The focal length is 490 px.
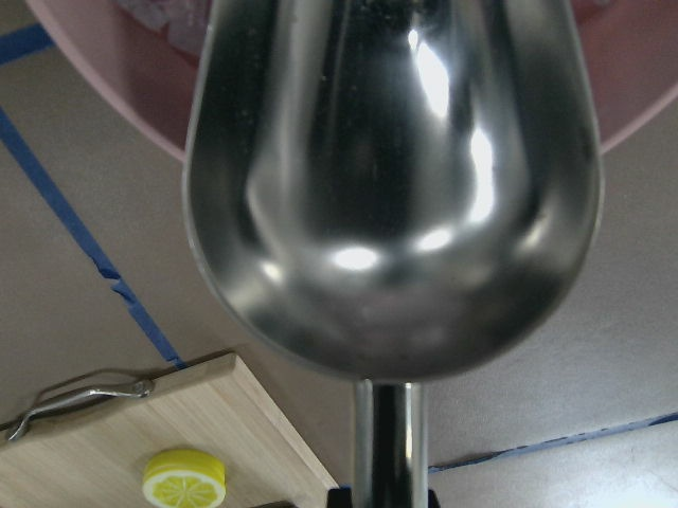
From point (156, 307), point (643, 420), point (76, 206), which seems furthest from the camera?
point (643, 420)

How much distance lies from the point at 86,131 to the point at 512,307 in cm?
21.4

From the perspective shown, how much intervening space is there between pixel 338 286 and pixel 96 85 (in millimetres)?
84

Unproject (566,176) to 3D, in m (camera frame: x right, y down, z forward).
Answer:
(0.052, -0.018, 0.114)

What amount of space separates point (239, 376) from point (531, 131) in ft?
0.858

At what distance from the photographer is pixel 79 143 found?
0.238 metres

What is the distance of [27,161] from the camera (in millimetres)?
242

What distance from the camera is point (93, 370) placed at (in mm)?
329

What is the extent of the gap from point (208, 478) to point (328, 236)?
31.3cm

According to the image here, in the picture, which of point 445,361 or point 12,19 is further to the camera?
point 12,19

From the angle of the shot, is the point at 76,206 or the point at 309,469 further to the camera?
the point at 309,469

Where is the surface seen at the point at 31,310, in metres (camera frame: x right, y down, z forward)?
(-0.187, 0.035, 0.296)

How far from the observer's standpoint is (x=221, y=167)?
11.0 cm

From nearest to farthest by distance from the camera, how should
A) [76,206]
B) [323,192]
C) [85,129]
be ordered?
[323,192], [85,129], [76,206]

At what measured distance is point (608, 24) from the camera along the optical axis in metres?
0.165

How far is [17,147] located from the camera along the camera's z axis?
0.237 metres

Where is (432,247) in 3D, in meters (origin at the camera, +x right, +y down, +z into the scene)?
(0.020, -0.001, 0.108)

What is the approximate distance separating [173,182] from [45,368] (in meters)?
0.174

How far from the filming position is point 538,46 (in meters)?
0.113

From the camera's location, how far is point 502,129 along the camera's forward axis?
0.360 ft

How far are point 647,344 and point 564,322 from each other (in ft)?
0.237

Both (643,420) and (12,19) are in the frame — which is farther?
(643,420)

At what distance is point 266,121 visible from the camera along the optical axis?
0.352ft
